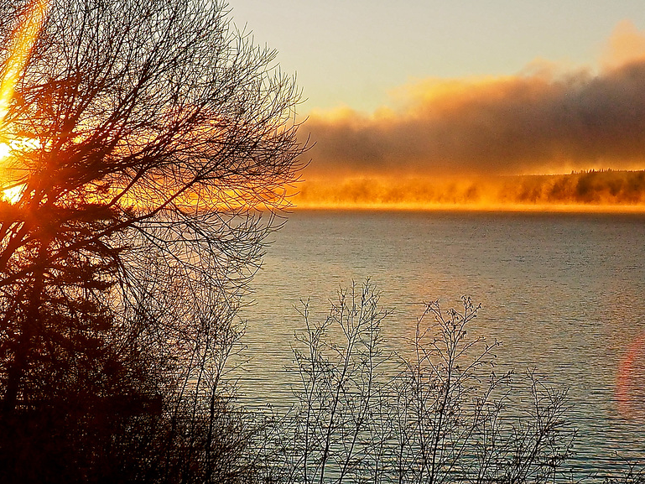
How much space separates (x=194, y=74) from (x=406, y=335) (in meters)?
26.4

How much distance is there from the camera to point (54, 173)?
1739 centimetres

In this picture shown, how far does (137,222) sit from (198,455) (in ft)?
20.2

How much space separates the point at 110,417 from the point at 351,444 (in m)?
7.86

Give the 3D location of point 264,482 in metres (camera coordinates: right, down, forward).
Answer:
(-1.46, 6.09, 20.95)

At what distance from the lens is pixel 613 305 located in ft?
209

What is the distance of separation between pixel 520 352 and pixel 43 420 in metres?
28.4

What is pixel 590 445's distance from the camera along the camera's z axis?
83.9ft

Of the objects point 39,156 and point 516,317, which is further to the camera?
point 516,317

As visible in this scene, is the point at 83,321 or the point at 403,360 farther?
the point at 403,360

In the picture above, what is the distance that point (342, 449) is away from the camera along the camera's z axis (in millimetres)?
23892

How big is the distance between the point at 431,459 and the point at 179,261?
912 cm

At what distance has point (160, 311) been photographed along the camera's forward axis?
20.2 metres

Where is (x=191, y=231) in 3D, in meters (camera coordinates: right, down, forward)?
(-3.31, -0.28, 21.09)

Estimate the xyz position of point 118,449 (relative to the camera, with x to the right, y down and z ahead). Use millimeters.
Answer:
(-4777, 4865, 19616)

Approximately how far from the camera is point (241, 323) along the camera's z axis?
44.6 meters

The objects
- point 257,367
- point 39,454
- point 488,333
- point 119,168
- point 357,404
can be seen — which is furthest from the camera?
point 488,333

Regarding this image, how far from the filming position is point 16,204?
59.5ft

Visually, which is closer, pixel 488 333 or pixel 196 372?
pixel 196 372

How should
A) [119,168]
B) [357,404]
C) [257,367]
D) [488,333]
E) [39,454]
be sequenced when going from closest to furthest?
[39,454] → [119,168] → [357,404] → [257,367] → [488,333]

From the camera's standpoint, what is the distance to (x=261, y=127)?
20449 mm

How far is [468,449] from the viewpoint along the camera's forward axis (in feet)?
79.0

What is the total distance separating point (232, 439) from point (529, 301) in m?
43.9
